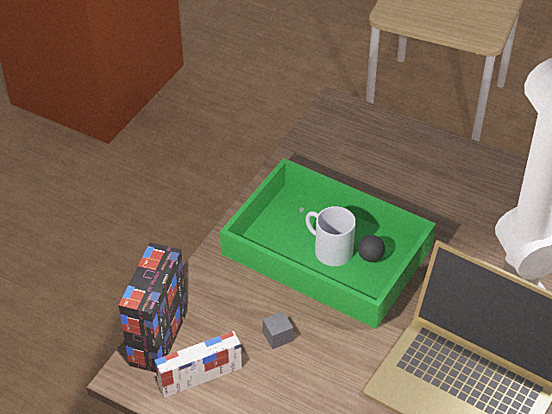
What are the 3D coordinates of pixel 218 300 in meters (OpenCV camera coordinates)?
(-0.120, 0.196, 2.235)

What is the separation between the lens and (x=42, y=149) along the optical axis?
12.056 ft

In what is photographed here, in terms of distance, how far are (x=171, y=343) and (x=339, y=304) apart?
0.353 metres

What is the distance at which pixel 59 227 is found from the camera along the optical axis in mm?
3433

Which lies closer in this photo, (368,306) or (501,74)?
(368,306)

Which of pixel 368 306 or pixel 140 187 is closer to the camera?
pixel 368 306

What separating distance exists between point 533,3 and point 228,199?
1.584 m

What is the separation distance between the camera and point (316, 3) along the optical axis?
4232 millimetres

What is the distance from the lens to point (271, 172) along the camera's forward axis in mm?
2383

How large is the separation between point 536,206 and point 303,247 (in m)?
0.567

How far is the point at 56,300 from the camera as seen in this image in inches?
127.26

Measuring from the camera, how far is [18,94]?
376.2cm

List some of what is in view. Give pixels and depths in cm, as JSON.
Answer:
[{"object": "box", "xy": [198, 364], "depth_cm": 204.5}, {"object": "cube", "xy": [278, 329], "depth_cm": 212.6}]

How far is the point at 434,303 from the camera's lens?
7.037 feet

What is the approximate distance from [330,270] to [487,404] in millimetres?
445

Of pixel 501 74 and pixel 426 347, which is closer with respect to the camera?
pixel 426 347

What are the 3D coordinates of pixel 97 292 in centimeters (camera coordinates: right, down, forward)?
(-54.2, 26.1, 325.2)

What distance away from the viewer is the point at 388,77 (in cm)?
393.0
